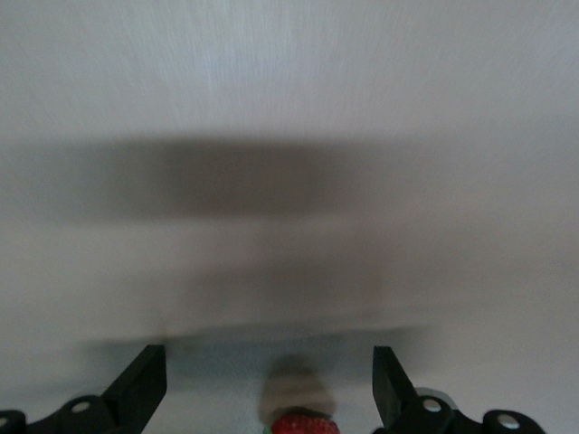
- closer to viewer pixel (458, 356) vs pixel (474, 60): pixel (474, 60)
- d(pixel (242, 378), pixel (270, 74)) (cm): 12.7
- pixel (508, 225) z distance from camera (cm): 14.9
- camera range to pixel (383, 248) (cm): 14.5
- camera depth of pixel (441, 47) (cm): 12.4
